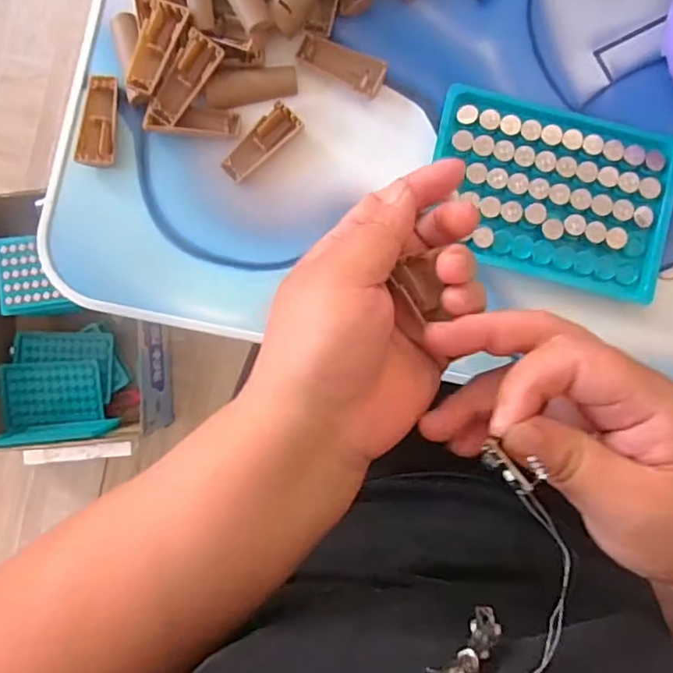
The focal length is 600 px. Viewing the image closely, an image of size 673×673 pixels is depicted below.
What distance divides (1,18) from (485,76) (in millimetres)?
847

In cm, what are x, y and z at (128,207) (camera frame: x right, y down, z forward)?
(-11.6, -7.3, 33.1)

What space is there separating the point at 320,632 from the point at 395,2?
315 mm

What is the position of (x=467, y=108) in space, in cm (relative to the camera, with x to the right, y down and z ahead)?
(7.2, -12.5, 31.6)

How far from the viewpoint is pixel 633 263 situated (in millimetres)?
317

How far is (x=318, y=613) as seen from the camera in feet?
0.832

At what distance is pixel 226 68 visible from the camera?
0.313 meters

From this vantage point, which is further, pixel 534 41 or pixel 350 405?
pixel 534 41

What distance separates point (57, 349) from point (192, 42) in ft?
2.051

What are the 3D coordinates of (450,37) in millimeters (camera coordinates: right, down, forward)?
(64, -168, 322)

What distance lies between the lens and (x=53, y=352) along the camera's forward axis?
82.7cm

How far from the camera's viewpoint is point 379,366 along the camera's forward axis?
22.9 cm

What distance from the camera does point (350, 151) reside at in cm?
32.6

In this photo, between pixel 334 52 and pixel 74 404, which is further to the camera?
pixel 74 404

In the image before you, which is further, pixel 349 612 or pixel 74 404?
pixel 74 404

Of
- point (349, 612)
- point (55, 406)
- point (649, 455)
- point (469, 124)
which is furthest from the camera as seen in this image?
point (55, 406)

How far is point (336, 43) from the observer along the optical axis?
322 mm

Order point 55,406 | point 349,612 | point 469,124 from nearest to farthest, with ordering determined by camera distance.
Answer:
point 349,612, point 469,124, point 55,406

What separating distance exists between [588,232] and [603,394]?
13.3cm

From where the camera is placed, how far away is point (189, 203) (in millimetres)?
330

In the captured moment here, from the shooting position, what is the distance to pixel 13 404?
2.660ft

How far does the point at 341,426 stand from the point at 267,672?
0.086m

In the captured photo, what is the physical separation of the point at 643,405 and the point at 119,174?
0.929 ft
